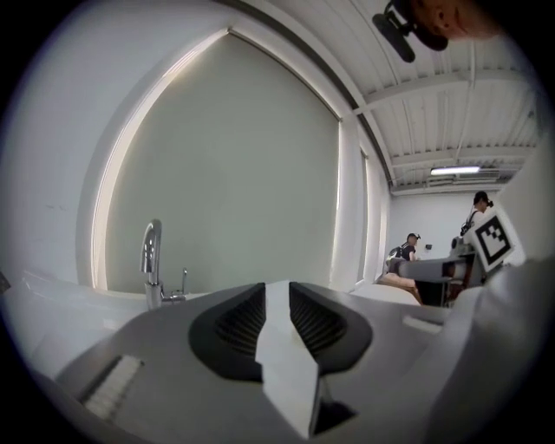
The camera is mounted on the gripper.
closer: pixel (289,179) or pixel (281,300) - pixel (281,300)
est. distance pixel (370,130) to pixel (281,300) - 256.1 centimeters
pixel (293,237) depth value - 81.8 centimeters
Euclidean distance pixel (368,168) to pixel (289,179) - 194.8 centimeters
closest to lens, pixel (368,168) or pixel (400,238) - pixel (368,168)
pixel (370,130) depth beyond pixel (213,212) - 110.8 centimeters
